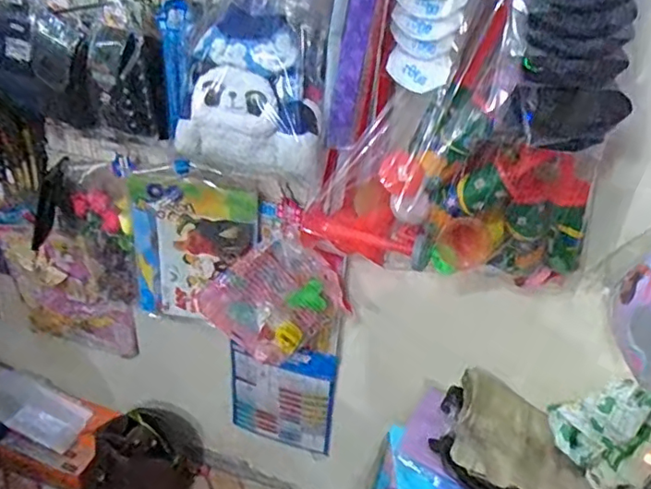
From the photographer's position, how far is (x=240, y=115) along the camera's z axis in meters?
0.773

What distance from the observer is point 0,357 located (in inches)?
61.21

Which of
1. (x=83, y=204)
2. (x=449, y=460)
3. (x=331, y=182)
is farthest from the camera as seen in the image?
(x=83, y=204)

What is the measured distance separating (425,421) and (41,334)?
3.297 feet

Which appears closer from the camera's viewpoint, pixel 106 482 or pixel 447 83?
pixel 447 83

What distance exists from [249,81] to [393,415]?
2.589 feet

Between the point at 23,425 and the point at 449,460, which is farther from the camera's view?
the point at 23,425

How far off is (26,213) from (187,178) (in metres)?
0.429

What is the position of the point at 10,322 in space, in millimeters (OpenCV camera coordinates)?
(-807, 200, 1477)

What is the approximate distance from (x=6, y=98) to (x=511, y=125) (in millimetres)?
844

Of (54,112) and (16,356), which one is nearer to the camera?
(54,112)

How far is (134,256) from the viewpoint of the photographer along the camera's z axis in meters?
1.139

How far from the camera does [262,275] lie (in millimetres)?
1066

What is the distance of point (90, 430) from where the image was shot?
1.529 meters

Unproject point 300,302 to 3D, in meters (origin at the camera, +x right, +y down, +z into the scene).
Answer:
(-0.046, 0.107, 1.060)

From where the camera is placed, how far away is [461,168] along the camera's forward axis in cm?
73.0

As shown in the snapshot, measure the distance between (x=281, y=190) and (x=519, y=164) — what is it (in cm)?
42.3

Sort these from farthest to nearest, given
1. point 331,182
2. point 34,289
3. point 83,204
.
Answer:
point 34,289
point 83,204
point 331,182

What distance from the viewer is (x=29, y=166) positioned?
109.6cm

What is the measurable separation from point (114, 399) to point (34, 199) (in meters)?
0.740

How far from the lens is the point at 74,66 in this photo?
88.8cm

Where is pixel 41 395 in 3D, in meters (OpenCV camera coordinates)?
(-0.765, 0.406, 1.551)

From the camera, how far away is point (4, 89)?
38.93 inches
